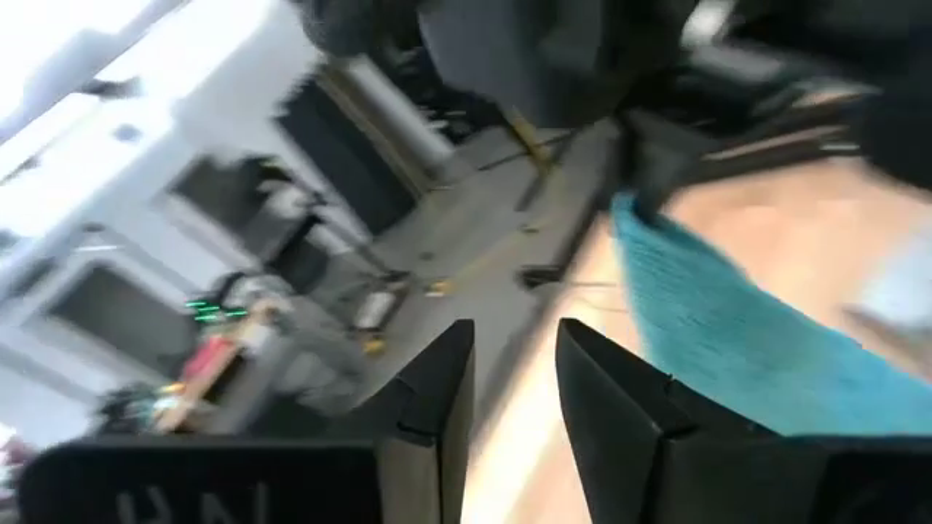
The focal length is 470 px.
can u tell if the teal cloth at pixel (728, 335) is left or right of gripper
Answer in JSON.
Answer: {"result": "right"}
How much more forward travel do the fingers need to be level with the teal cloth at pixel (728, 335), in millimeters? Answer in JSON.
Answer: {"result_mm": 78}
